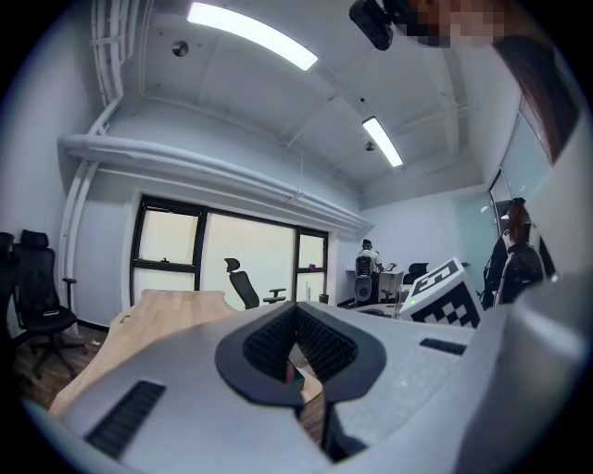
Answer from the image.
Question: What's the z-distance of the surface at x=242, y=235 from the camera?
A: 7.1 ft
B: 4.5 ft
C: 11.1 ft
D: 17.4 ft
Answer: A

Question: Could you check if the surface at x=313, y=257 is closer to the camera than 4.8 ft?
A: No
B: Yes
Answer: A

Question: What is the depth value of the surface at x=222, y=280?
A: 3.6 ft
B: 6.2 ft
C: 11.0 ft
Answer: B

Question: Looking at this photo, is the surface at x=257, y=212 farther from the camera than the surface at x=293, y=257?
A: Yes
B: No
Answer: B

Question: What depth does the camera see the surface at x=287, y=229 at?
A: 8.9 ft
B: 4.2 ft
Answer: A

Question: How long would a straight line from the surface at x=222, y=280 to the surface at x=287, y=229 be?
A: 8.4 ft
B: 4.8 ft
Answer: B

